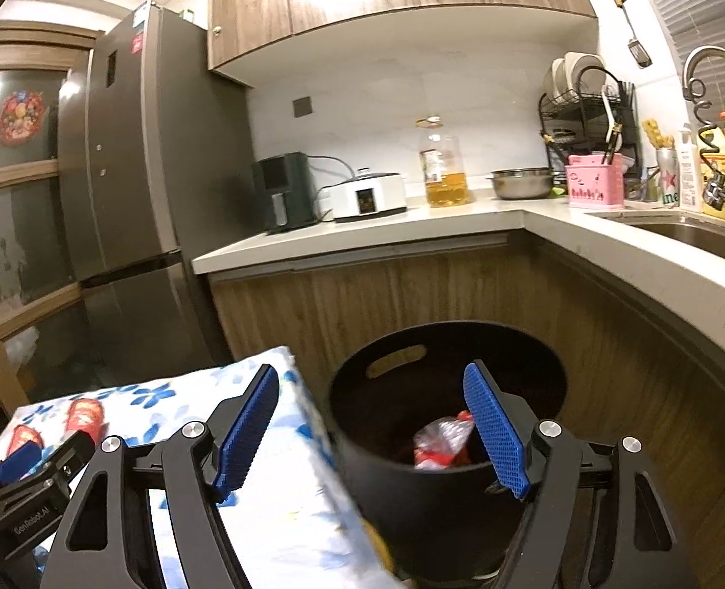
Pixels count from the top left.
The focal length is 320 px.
camera depth of the black bin at <426, 500>	18.0 centimeters
camera-to-spot at pixel <410, 194> distance	125.5 centimeters
measured depth of the spot at pixel <230, 162>	112.0 centimeters
the spot at pixel <386, 113> depth estimate	116.2 centimeters
the spot at pixel <425, 242> distance to camera	77.2 centimeters
the black bin at <426, 500> ↔ the spot at pixel <230, 162> distance	130.6 centimeters
